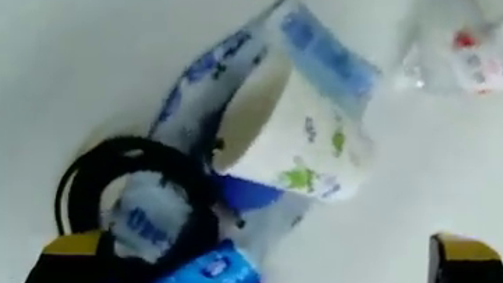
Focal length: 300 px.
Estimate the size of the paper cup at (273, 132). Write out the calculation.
True size ~ 9.6 cm
Edges: (232, 97), (349, 197)
Apparent size = sqrt((349 - 232)**2 + (197 - 97)**2) = 154 px
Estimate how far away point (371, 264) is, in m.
0.255
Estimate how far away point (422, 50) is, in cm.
27.8
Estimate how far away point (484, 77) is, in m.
0.194
